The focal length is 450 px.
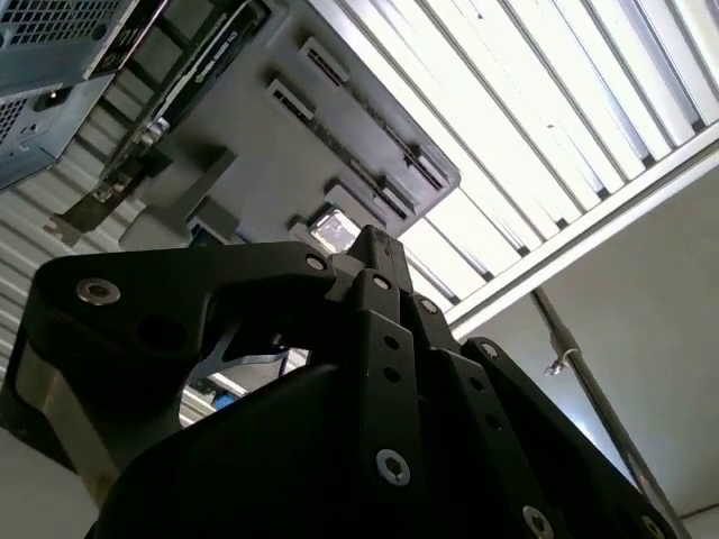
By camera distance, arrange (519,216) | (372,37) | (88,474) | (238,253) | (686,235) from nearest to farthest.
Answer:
(88,474)
(238,253)
(372,37)
(519,216)
(686,235)

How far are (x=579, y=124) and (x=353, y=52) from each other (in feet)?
0.597

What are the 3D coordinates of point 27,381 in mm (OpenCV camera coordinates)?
(-55, 19, 73)

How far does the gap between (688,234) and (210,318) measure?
46.32 inches

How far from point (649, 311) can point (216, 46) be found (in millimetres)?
1146

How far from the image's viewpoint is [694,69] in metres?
0.320

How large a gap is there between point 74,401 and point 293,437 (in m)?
0.033

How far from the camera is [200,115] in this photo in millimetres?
335

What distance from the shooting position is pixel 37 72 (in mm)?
223

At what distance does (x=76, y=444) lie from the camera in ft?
0.217

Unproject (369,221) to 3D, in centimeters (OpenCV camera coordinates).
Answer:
(0.9, -3.9, 37.2)

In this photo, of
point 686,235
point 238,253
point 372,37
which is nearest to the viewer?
point 238,253

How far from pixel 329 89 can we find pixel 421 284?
19.5 cm

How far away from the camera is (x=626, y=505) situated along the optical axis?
0.260 ft

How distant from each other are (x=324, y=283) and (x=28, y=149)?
13.21 inches

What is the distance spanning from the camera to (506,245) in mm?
400

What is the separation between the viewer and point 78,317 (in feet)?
0.220

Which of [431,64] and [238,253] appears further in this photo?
[431,64]

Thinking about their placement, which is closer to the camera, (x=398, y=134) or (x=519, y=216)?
(x=398, y=134)

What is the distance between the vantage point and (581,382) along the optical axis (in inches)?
20.82

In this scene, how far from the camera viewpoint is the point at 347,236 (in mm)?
375

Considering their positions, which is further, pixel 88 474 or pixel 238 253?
pixel 238 253

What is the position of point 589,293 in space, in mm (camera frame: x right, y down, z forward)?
(536, 58, 1025)
